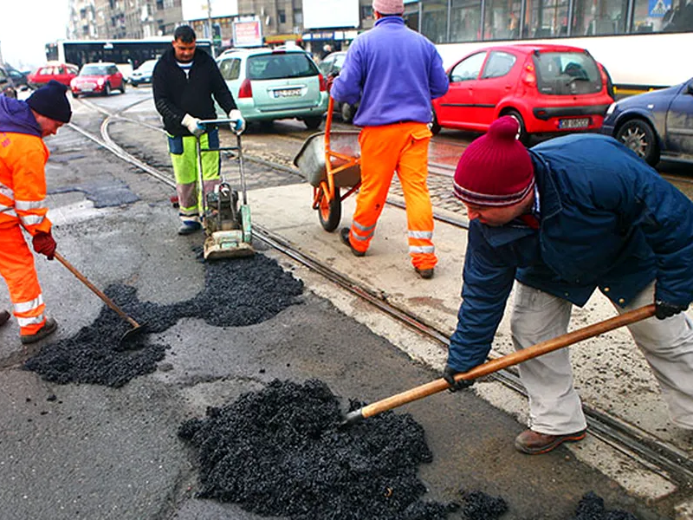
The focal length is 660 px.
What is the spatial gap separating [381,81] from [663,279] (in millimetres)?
2912

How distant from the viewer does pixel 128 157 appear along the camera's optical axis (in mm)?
11134

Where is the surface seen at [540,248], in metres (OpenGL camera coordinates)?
(0.70, 0.04, -2.42)

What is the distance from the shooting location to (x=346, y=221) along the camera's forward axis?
6583 mm

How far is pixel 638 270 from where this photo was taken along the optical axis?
2572 mm

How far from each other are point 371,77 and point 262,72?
9088mm

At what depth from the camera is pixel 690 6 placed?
36.2 feet

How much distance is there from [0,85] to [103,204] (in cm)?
1802

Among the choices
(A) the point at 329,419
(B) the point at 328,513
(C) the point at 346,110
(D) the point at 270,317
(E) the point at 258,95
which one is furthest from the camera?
(E) the point at 258,95

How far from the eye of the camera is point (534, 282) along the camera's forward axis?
2.73 meters

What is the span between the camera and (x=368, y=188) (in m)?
5.01

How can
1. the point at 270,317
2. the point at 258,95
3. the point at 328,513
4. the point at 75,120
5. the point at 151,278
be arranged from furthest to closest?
the point at 75,120 > the point at 258,95 > the point at 151,278 > the point at 270,317 > the point at 328,513

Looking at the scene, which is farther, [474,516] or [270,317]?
[270,317]

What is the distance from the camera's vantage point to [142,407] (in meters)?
3.26

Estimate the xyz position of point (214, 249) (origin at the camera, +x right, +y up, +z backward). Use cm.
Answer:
(-109, 9, -538)

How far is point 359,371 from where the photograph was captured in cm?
360

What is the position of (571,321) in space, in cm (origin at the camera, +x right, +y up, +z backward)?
(138, -37, -411)

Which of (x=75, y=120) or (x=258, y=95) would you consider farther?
(x=75, y=120)

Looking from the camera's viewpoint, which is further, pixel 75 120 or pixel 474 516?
pixel 75 120

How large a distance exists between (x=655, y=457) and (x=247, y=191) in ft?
20.3

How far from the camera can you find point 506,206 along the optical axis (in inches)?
87.5

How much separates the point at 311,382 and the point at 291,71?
36.6ft

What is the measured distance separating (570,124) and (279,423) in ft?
27.7
